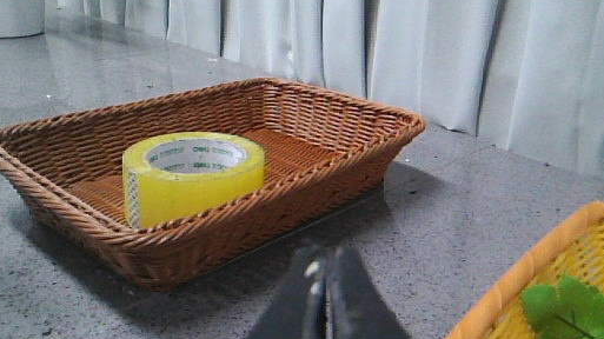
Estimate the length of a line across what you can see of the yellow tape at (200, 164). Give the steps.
True size ≈ 10.8 cm
Edge pixels: (124, 188), (263, 152)
Size in pixels = √((263 - 124)² + (188 - 152)²) = 144 px
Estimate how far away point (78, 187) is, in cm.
50.7
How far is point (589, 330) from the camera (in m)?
0.321
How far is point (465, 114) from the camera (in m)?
0.731
